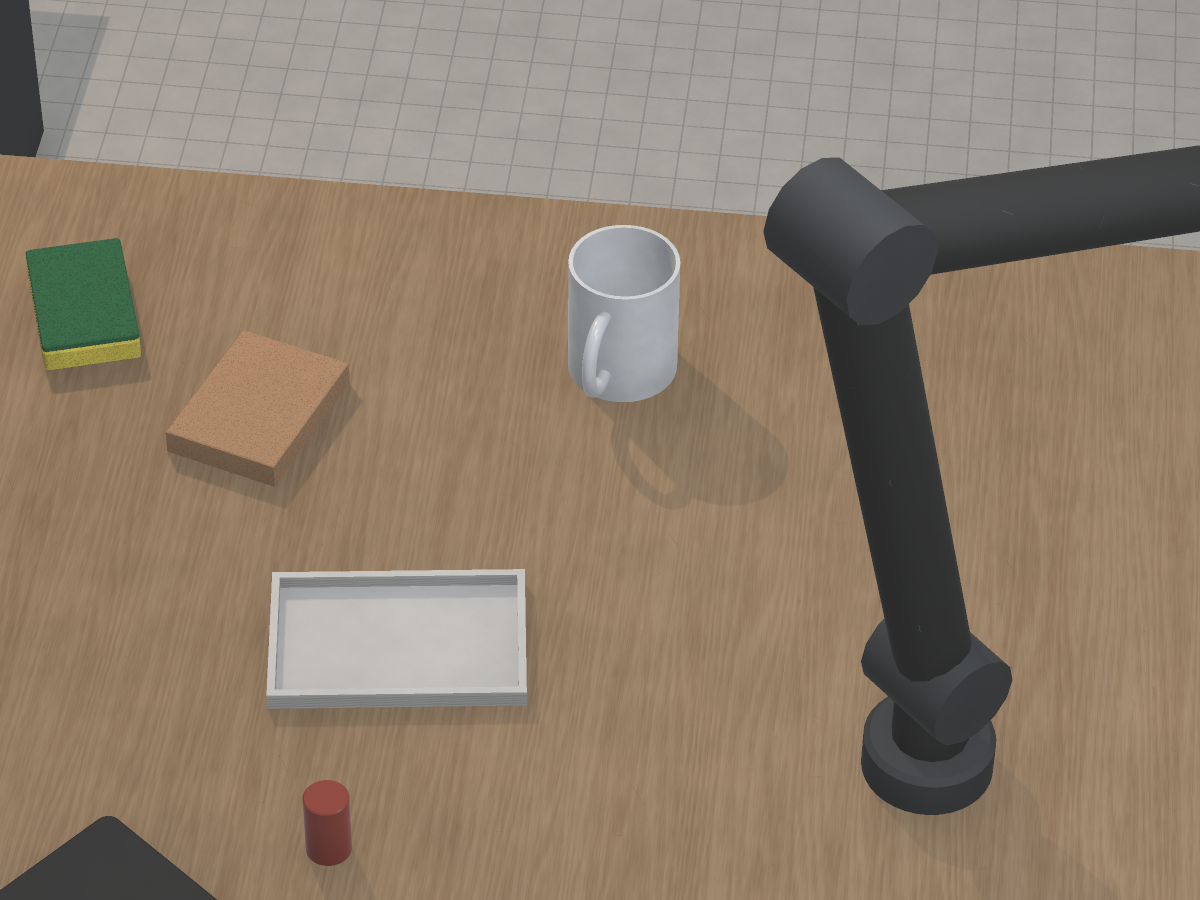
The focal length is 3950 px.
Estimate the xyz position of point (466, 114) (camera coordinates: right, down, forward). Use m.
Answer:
(-0.152, -0.383, 4.508)

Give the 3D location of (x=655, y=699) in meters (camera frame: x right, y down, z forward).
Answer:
(0.036, 0.164, 2.598)

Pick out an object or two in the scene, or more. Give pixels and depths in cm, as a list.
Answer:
- sponge (83, 304): 283.1 cm
- cylinder (327, 822): 246.4 cm

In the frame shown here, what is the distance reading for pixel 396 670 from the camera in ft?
8.565

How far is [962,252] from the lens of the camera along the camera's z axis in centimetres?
218.1

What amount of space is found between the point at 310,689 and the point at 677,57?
211.1cm

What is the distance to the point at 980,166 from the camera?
14.602ft

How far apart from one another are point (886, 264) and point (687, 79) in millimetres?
2451

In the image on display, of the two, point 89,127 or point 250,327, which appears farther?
point 89,127

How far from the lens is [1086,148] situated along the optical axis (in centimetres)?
447.5

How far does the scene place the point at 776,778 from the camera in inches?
100.41

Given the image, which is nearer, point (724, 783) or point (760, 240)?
point (724, 783)

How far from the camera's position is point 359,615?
8.680 ft

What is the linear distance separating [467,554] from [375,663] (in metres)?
0.119

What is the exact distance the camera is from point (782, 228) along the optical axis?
2.150m

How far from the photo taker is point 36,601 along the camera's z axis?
2.656 m

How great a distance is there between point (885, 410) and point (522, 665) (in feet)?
1.481

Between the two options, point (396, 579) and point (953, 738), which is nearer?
point (953, 738)
